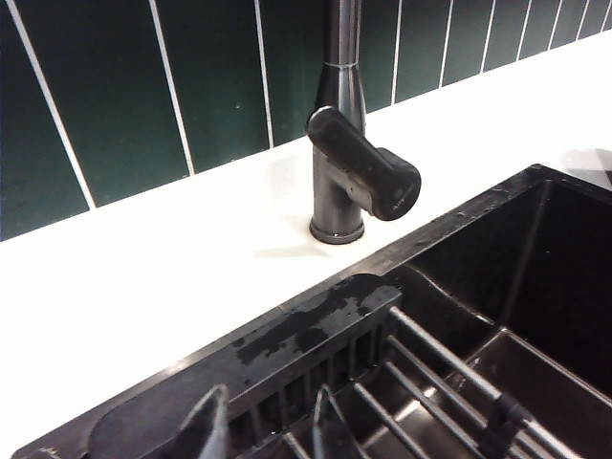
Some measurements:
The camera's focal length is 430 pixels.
Input: What distance separates the faucet seen at [339, 143] from the camera?
1) 24.0 cm
2) 14.1 cm
Output: 1)
Input: distance from camera to point [272, 226]?
1) 131.5 cm
2) 21.6 cm
3) 39.5 cm
4) 72.0 cm
Output: 3)
Input: Who's farther from the camera here, point [150, 295] or point [9, 424]?
1) point [150, 295]
2) point [9, 424]
Output: 1)
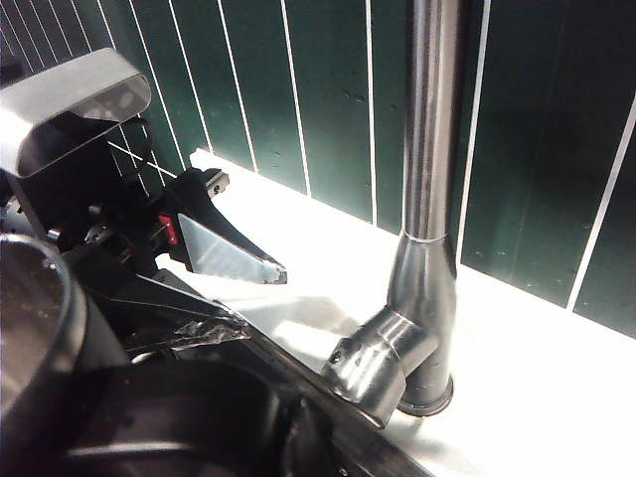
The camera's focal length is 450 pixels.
Input: What distance separates the faucet pipe seen at [432, 149] from the camera?
1) 13.3 cm
2) 20.0 cm
Output: 2)
Input: distance from camera to point [594, 302]?
1) 27.8 cm
2) 13.3 cm
3) 6.4 cm
Output: 1)
Input: Who's farther from the camera here, point [149, 433] or point [269, 322]?
1) point [149, 433]
2) point [269, 322]
Output: 2)
